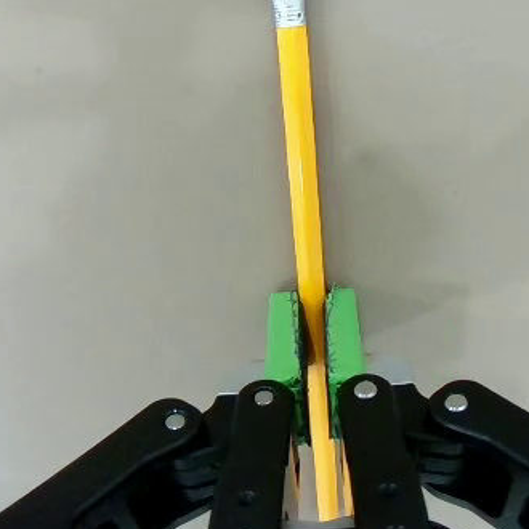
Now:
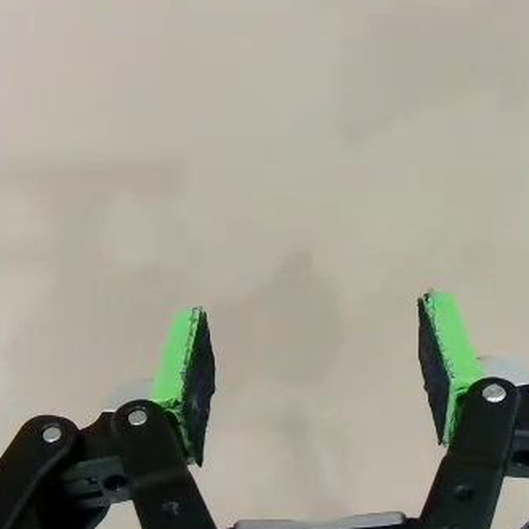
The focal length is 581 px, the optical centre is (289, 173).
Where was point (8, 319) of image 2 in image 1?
[27, 443]
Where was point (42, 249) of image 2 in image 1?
[80, 393]
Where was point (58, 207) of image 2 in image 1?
[109, 357]
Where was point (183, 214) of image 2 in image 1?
hidden
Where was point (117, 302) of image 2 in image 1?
hidden
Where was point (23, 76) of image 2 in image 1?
[77, 177]
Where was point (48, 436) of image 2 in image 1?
on the gripper
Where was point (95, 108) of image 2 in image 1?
[185, 252]
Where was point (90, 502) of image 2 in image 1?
on the gripper
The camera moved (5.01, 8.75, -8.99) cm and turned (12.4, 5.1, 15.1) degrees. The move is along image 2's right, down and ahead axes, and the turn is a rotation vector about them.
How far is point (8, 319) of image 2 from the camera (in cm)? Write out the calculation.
Same point in image 1: (27, 443)
Lens distortion: too large to triangulate
Depth by eye ≈ 23.1 cm
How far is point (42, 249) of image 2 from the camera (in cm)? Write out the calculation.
Same point in image 1: (80, 393)
Lens distortion: too large to triangulate
Depth by eye ≈ 23.1 cm
